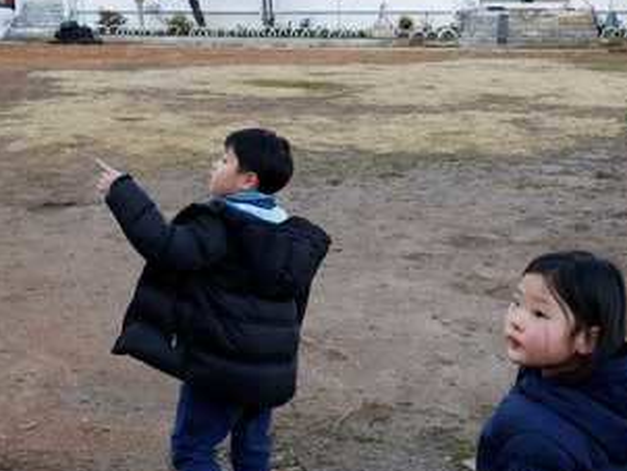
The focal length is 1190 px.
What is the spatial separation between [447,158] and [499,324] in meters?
4.84

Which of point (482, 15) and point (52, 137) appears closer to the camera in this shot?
point (52, 137)

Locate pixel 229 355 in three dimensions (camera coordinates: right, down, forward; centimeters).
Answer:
(-21, 29, 292)

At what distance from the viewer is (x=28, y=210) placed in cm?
784

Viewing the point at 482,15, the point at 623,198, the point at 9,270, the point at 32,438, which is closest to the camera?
the point at 32,438

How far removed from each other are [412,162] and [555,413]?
810 cm

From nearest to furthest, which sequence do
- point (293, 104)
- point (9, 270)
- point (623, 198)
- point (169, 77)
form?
point (9, 270) → point (623, 198) → point (293, 104) → point (169, 77)

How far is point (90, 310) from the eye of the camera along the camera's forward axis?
18.4ft

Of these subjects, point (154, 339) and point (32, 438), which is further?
point (32, 438)

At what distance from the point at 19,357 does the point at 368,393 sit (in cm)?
145

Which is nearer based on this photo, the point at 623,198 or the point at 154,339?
the point at 154,339

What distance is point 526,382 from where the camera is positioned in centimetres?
204

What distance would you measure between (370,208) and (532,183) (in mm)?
1622

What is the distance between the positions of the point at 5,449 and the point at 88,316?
156cm

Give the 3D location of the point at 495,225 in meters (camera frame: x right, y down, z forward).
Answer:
(1.12, -0.07, 7.65)

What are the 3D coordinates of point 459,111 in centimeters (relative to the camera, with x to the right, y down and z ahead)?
(167, -145, 1396)

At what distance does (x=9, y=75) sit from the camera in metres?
18.3

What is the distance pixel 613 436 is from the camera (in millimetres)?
1963

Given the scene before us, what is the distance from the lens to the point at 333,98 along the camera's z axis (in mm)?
15347

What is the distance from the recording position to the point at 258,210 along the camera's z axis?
112 inches

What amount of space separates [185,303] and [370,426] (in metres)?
1.54

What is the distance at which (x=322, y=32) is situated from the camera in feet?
97.8

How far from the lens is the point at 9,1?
34.2 metres
